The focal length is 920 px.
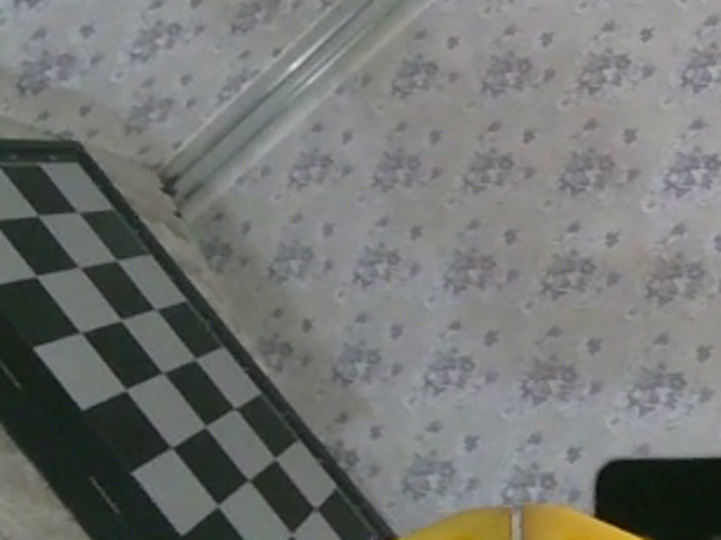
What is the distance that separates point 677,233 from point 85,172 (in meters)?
0.420

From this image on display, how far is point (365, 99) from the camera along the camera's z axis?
80.0 cm

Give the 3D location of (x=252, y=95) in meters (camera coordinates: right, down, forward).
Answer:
(-0.093, -0.155, 0.822)

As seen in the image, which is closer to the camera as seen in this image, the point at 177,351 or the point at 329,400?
the point at 177,351

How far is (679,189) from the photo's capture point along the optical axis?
0.674 metres

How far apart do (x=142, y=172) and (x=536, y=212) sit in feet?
1.135

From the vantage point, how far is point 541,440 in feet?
2.278

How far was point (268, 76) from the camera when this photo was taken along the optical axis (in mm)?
816

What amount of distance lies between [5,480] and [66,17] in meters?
0.343

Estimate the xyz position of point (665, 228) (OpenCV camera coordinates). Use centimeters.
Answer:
(23.1, -3.1, 67.4)

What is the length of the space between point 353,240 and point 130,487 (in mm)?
355

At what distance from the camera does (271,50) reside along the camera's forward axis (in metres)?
0.807

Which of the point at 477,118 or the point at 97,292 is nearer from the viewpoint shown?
the point at 97,292

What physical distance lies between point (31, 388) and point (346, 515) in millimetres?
209

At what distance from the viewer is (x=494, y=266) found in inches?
28.53

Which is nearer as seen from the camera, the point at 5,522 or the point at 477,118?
the point at 5,522

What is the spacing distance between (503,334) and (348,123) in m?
0.233

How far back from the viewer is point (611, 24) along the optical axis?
715mm

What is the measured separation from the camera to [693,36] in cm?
68.5

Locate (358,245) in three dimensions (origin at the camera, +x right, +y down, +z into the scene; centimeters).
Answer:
(0.0, -2.1, 77.9)

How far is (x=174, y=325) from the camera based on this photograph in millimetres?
583
